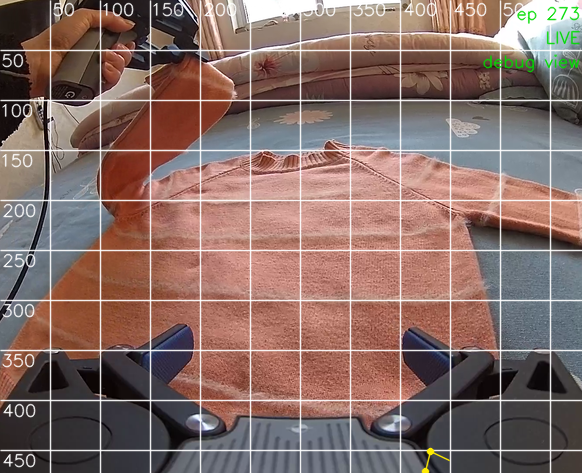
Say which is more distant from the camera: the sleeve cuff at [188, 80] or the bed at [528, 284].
The sleeve cuff

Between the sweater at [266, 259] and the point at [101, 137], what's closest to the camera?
The sweater at [266, 259]

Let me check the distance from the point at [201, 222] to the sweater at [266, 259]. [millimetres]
137 millimetres

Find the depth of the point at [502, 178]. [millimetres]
363 millimetres

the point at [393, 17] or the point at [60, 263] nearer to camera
The point at [60, 263]

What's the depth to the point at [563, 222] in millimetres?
264 millimetres

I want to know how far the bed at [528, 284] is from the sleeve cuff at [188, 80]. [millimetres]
428 millimetres

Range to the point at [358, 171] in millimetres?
440 millimetres

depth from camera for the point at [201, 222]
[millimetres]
407 millimetres

